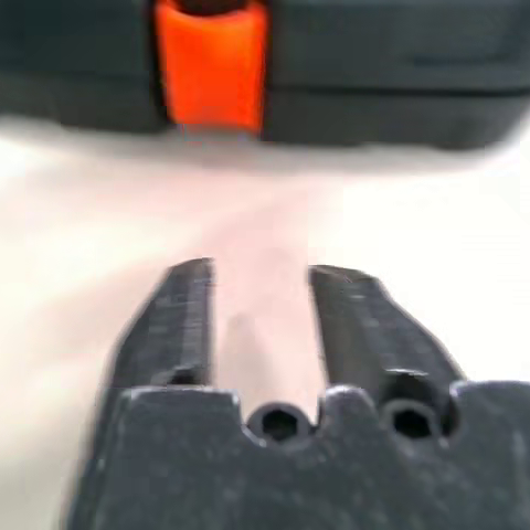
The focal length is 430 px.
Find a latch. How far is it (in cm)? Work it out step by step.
Location: (209, 62)
Endpoints: (160, 67), (264, 67)
Size in the image = 264 - 160 = 104 px
Physical size ≈ 3.1 cm
Depth = focal length · physical size / size in the image = 430 · 3.1 / 104 = 12.8 cm
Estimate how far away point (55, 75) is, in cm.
13.6
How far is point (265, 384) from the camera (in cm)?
11.1
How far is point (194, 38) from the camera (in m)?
0.115
